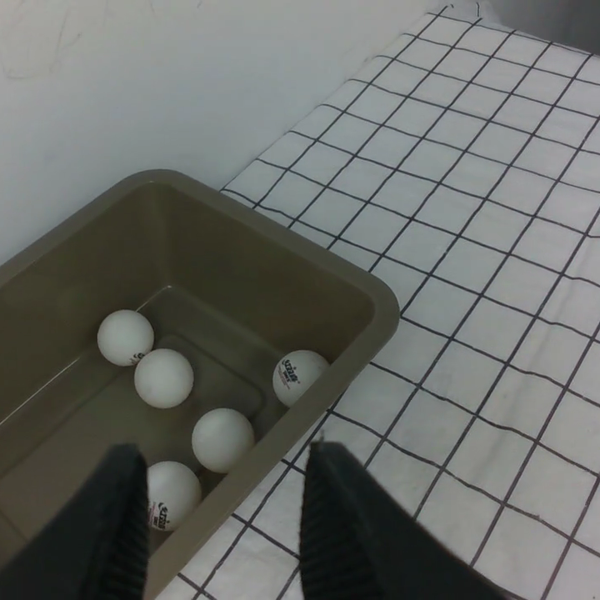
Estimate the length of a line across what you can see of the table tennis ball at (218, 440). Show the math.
Physical span ≈ 4.0 cm
Edge pixels: (198, 461), (244, 415)
Apparent span = √((244 − 198)² + (461 − 415)²) = 65 px
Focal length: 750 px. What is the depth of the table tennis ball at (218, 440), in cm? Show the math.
Distance from the camera = focal length × physical span / apparent span = 750 × 4.0 / 65 = 46.2 cm
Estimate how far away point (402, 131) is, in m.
0.685
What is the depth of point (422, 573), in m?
0.079
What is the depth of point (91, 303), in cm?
54.6
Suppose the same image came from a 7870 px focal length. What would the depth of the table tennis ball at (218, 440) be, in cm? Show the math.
Distance from the camera = focal length × physical span / apparent span = 7870 × 4.0 / 65 = 484.3 cm
